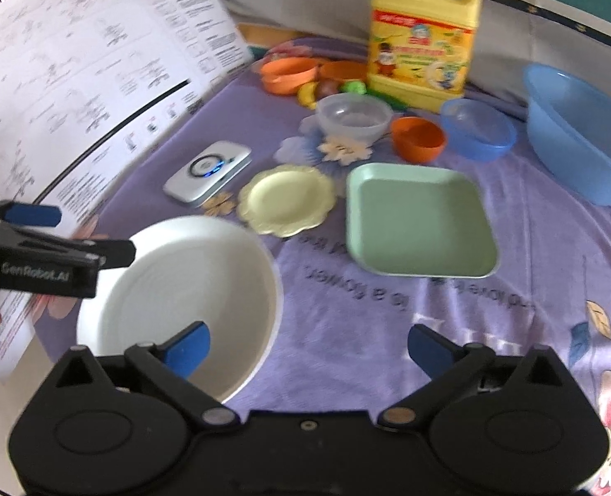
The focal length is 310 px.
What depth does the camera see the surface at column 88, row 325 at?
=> Close to 22.0 cm.
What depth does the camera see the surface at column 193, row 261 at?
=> Close to 26.4 cm.
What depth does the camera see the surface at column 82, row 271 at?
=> Close to 12.2 cm.
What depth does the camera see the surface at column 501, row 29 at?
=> Close to 34.6 cm.
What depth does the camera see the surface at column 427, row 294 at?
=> Close to 24.0 cm.
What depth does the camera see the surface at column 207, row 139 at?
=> Close to 39.4 cm.
